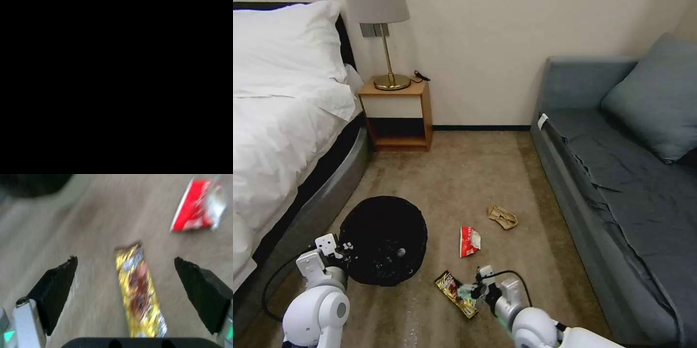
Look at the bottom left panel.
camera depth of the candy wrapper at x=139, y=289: 10.6 in.
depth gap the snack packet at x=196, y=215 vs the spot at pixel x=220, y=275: 1.9 in.
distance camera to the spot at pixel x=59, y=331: 11.1 in.
